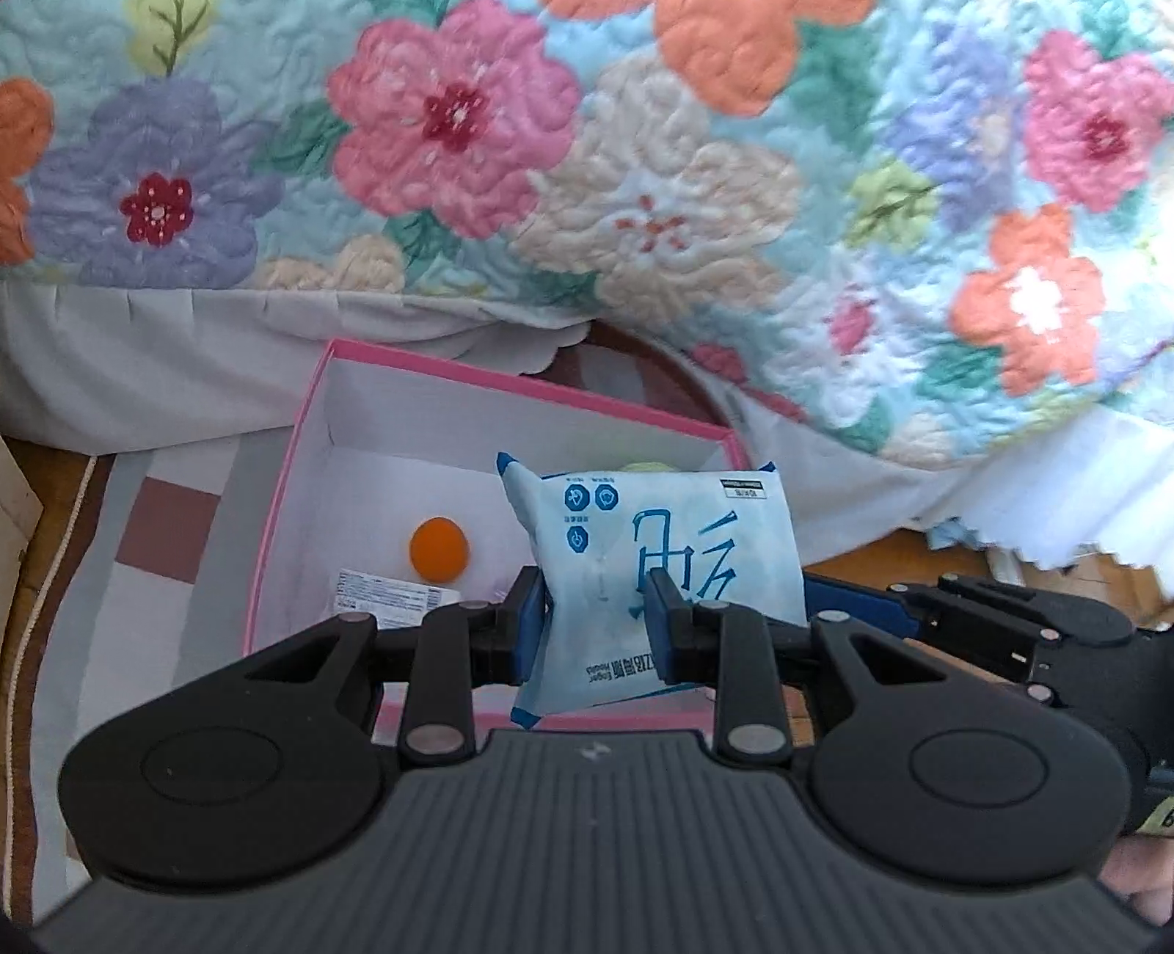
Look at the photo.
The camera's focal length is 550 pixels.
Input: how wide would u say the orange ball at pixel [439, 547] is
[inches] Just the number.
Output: 1.5
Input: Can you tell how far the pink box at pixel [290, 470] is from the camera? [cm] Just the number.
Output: 24.7
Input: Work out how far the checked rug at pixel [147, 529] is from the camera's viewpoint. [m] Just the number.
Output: 0.274
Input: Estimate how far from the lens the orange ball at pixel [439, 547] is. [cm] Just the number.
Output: 32.4
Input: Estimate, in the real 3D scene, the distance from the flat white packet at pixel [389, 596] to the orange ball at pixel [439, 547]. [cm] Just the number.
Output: 4.4
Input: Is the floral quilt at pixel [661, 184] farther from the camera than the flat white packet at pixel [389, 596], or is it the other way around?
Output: flat white packet
